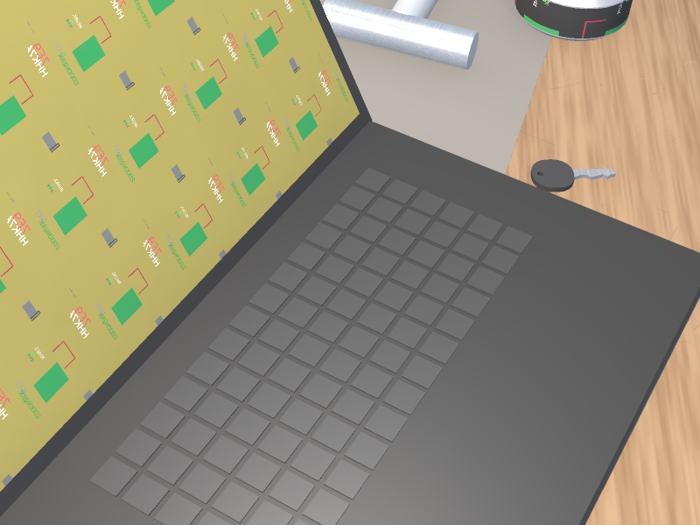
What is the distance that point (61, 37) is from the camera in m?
0.525

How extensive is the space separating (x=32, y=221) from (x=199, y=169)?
109 millimetres

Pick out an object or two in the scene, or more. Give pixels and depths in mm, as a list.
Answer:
- key (563,175): 691 mm

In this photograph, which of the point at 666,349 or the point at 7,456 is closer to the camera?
the point at 7,456

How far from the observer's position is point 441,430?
1.786 feet

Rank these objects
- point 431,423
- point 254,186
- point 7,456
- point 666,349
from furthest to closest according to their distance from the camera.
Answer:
point 254,186
point 666,349
point 431,423
point 7,456

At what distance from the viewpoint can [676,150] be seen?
0.716 m

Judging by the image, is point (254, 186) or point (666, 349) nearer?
point (666, 349)

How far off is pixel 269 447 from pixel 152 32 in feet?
0.726

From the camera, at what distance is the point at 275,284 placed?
608 mm

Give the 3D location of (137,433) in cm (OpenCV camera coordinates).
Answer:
(-10.4, 8.4, 53.6)

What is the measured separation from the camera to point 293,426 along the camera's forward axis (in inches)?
21.34

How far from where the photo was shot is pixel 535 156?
0.709 m

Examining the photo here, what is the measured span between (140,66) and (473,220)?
0.213 metres

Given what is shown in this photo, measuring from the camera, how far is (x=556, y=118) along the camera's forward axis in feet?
2.414

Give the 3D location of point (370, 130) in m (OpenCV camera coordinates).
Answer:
(0.013, -0.084, 0.701)

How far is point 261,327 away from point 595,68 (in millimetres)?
339

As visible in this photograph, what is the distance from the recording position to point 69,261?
1.740 feet
